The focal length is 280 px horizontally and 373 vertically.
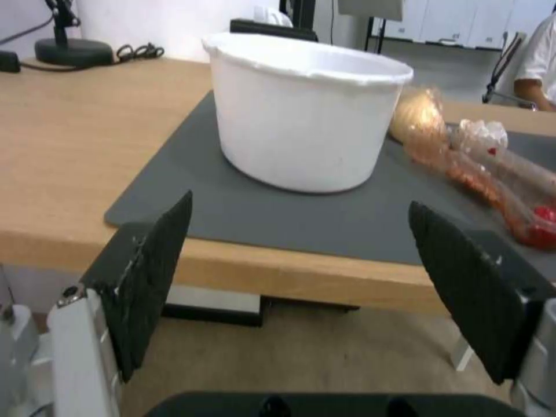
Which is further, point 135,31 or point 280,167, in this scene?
point 135,31

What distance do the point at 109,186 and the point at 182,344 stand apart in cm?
96.5

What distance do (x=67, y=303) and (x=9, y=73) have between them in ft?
2.09

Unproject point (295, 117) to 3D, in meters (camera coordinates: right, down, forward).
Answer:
(0.015, -0.060, 0.244)

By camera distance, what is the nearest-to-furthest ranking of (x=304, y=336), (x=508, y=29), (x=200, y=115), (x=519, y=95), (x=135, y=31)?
(x=200, y=115) → (x=135, y=31) → (x=304, y=336) → (x=519, y=95) → (x=508, y=29)

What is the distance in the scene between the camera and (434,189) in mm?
326

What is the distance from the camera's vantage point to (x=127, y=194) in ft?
0.85

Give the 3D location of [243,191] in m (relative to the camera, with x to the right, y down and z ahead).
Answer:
(-0.035, -0.014, 0.284)

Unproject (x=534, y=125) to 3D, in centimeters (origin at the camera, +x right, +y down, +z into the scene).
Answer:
(57.8, -14.2, 62.8)

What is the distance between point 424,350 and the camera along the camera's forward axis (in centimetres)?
118.6

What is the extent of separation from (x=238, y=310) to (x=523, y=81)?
6.361ft

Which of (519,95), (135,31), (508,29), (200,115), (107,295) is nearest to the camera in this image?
(107,295)

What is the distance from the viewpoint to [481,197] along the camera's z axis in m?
0.32

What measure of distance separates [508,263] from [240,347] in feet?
3.73

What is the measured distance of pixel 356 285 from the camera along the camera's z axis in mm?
226

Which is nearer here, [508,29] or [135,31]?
[135,31]

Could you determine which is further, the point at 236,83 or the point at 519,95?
the point at 519,95

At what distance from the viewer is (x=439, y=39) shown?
2.54 m

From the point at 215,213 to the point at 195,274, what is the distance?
4.6cm

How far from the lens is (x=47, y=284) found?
3.352ft

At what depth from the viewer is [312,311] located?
4.183ft

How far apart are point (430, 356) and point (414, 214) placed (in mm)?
1278

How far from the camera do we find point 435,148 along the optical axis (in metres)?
0.37
